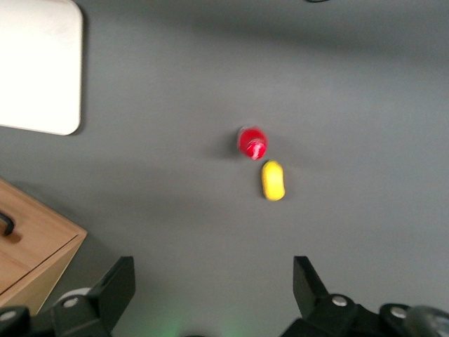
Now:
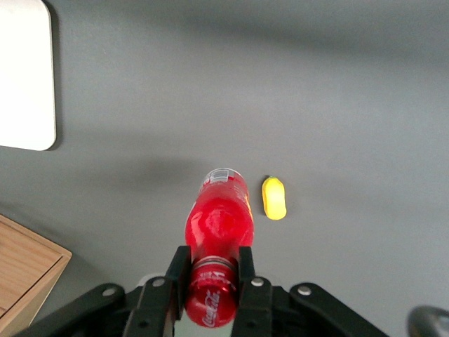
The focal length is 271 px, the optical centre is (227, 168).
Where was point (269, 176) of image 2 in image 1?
[269, 160]
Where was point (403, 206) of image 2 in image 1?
[396, 192]
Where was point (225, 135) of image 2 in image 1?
[229, 122]
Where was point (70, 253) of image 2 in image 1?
[86, 232]
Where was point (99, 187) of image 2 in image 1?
[115, 169]
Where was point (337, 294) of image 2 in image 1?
[336, 279]
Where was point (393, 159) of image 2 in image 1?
[383, 146]
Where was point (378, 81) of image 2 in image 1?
[366, 73]
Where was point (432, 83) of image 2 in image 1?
[415, 76]
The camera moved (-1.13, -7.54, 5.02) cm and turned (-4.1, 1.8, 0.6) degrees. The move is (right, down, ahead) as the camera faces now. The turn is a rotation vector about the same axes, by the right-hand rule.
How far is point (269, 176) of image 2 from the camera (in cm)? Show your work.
Match in image 1: (269, 160)
Lens distortion: small
Corrected for the turn = (269, 160) rotated by (4.1, -1.8, -0.6) degrees = (260, 140)
Disparity in y = 140 - 176 = -36 px
Pixels from centre = 140 - 168 = -28 px
Depth = (focal length * move down - pixels from centre * move ahead) / disparity = (271 * (-7.54) - (-28) * 5.02) / (-36) = (-2043.34 - (-140.56)) / (-36) = -1902.78 / (-36) = 52.9 cm
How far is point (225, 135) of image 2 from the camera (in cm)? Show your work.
Match in image 1: (229, 122)
Lens distortion: small
Corrected for the turn = (229, 122) rotated by (4.1, -1.8, -0.6) degrees = (220, 102)
Disparity in y = 102 - 135 = -33 px
Pixels from centre = 102 - 168 = -66 px
Depth = (focal length * move down - pixels from centre * move ahead) / disparity = (271 * (-7.54) - (-66) * 5.02) / (-33) = (-2043.34 - (-331.32)) / (-33) = -1712.02 / (-33) = 51.9 cm
